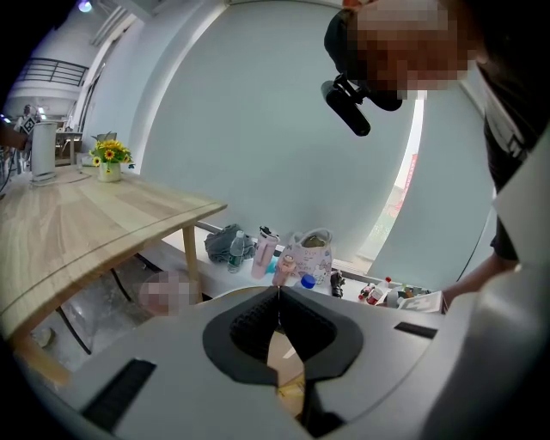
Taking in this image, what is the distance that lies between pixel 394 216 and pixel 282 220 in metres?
0.694

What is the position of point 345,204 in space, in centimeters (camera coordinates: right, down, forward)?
(39.1, -9.5, 68.3)

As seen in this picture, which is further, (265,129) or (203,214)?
(265,129)

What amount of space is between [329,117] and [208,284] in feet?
3.683

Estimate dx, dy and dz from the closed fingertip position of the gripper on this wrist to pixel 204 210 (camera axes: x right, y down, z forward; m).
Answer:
(-0.223, -0.088, 0.251)

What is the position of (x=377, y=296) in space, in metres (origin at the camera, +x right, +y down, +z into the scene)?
(0.572, 0.426, 0.559)

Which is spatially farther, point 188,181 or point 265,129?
point 188,181

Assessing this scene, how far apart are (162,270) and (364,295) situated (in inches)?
52.98

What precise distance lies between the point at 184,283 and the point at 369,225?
1072 mm

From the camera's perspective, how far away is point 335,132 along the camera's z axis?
0.568m

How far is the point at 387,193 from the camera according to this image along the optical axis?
63.2 centimetres

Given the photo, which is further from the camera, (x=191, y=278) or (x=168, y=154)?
(x=168, y=154)

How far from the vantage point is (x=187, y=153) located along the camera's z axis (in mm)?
672

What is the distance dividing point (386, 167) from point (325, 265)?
0.672 metres

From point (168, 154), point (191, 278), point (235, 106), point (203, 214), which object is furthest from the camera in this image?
point (168, 154)

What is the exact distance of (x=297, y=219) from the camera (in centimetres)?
73.9

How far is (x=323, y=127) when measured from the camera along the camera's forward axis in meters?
0.566

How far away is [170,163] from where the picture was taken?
69.5 cm

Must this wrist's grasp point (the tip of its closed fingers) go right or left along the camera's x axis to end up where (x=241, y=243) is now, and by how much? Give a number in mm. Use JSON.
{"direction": "left", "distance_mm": 166}

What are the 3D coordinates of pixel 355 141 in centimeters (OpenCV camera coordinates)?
(42.4, -43.2, 56.6)

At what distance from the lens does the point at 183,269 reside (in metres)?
0.647

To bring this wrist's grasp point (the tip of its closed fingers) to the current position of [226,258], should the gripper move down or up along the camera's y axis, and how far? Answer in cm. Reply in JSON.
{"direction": "down", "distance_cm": 13.7}

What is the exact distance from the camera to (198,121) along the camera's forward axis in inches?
23.83

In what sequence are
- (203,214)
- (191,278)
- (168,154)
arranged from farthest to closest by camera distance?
1. (168,154)
2. (191,278)
3. (203,214)

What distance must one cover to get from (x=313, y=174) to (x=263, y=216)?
1.201 feet

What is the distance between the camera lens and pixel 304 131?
1.923 feet

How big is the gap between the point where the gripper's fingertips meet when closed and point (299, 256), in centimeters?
53.3
